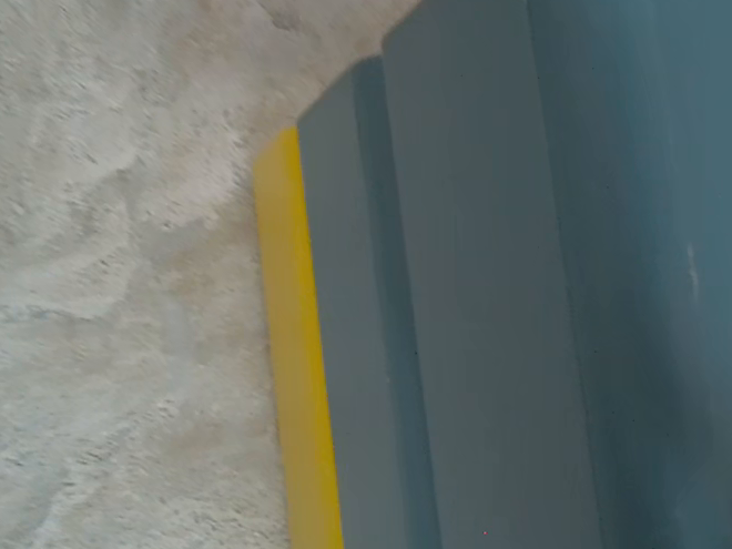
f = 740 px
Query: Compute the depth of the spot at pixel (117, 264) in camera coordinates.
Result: It's about 11.1 inches away.
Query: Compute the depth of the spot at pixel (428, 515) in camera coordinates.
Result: It's about 6.3 inches away.
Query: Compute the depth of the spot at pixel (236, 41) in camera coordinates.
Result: It's about 11.5 inches away.
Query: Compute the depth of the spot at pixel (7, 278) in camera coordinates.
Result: It's about 10.7 inches away.
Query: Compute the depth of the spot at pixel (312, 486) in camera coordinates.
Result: It's about 9.7 inches away.
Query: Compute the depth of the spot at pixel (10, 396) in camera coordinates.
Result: It's about 10.8 inches away.
